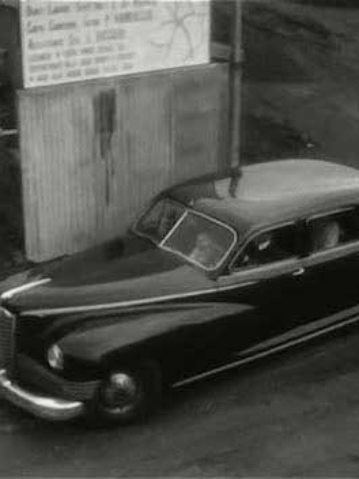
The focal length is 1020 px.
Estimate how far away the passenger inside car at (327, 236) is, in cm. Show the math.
Endpoints: (324, 220), (324, 250)
True size ≈ 27.2 cm
Size in the image = 250 - 220 = 30 px
Distance from the camera = focal length · true size / size in the image = 1020 · 27.2 / 30 = 924.8 cm
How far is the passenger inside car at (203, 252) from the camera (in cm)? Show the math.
Endpoints: (205, 232), (205, 267)
True size ≈ 31.0 cm
Size in the image = 267 - 232 = 35 px
Distance from the camera = focal length · true size / size in the image = 1020 · 31.0 / 35 = 903.4 cm
